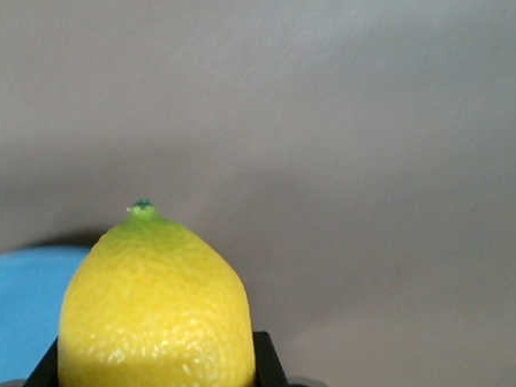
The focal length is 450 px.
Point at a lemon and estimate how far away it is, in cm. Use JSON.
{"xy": [157, 357], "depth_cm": 10.9}
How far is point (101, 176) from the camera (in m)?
0.215
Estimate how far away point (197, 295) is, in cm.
11.9
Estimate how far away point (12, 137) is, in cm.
20.9
